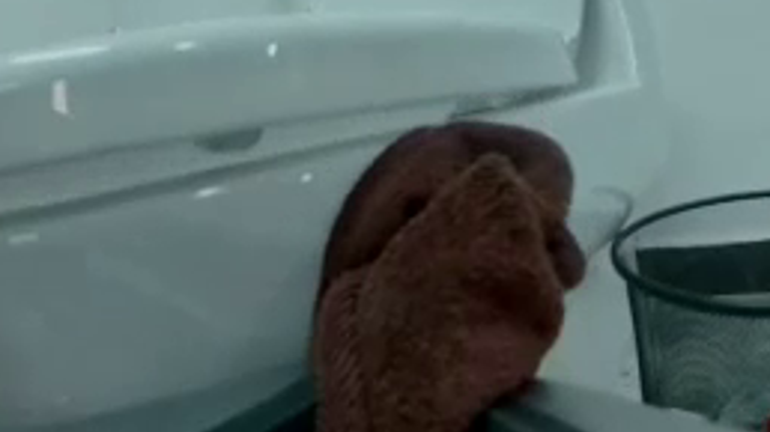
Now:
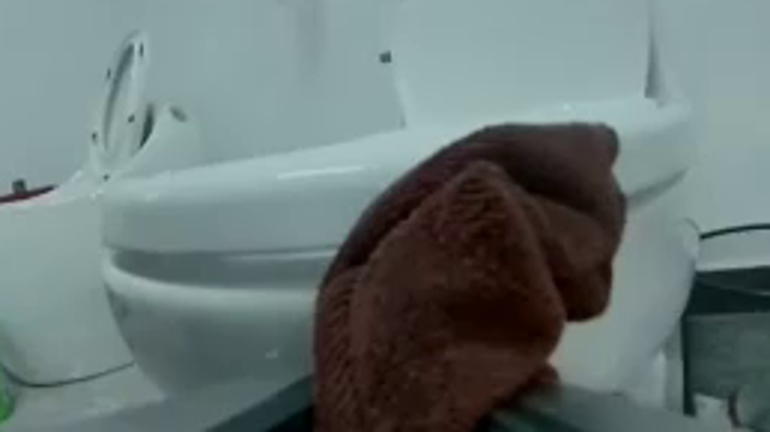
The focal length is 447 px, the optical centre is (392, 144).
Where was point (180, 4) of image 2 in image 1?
out of view
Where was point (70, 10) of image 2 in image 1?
[63, 12]
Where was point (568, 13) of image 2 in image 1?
out of view
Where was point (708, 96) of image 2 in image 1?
[703, 39]
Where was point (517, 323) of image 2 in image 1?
on the gripper
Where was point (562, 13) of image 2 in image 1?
out of view
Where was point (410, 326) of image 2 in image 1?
on the gripper
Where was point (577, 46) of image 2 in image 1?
out of view
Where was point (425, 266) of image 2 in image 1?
on the gripper
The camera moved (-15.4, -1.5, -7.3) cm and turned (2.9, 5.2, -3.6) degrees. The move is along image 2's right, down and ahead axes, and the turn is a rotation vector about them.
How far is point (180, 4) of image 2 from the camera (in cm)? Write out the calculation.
Same point in image 1: out of view, so can't triangulate
Depth ≈ 147.1 cm
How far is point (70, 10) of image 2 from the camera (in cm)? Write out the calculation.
Same point in image 1: (63, 12)
Lens distortion: too large to triangulate
Depth ≈ 152.0 cm
